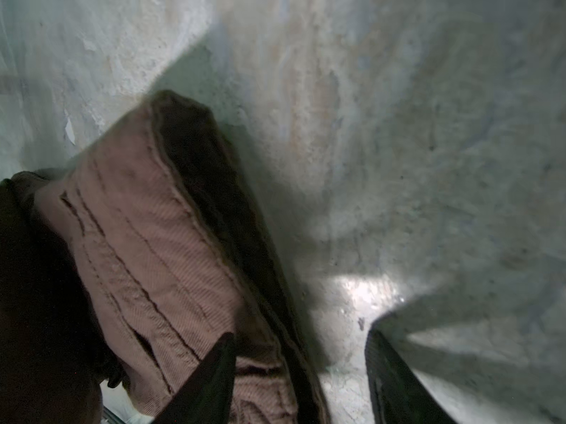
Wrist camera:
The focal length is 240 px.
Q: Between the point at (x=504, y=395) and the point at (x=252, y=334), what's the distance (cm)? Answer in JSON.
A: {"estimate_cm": 8.6}
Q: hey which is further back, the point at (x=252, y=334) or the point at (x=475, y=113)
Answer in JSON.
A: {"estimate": "point at (x=252, y=334)"}
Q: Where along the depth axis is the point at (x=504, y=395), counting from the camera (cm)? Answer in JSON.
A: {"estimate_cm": 7.1}
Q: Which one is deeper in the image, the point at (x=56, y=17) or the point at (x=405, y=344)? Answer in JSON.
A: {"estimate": "point at (x=56, y=17)"}
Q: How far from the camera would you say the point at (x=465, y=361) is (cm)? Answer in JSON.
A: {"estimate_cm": 7.5}
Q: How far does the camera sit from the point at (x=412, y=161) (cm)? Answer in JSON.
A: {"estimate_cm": 6.7}
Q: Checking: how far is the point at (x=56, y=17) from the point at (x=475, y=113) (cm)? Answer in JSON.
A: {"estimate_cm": 23.5}
